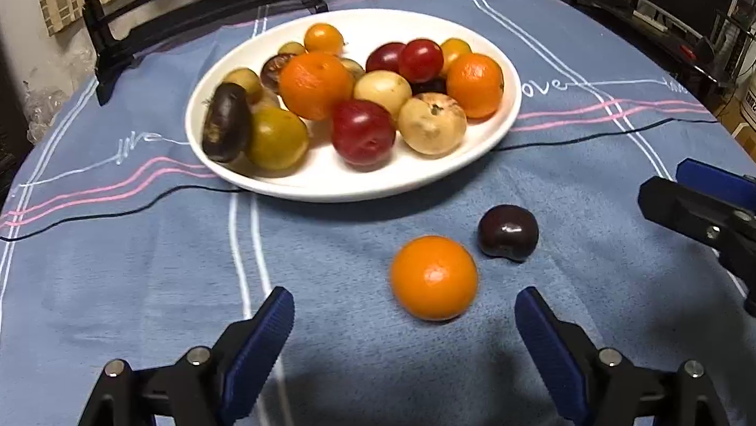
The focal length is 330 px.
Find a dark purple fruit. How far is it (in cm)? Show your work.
Position in the image: (508, 232)
Edge pixels: (502, 258), (514, 204)
Size in pixels = sqrt((514 - 502)^2 + (258 - 204)^2) = 55 px
Real size: about 2.8 cm
Distance from the camera = focal length * real size / size in pixels = 330 * 2.8 / 55 = 16.8 cm
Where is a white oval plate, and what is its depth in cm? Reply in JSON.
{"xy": [472, 153], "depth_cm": 16.8}
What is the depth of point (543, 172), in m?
0.204
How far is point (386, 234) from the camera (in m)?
0.177
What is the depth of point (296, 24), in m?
0.292
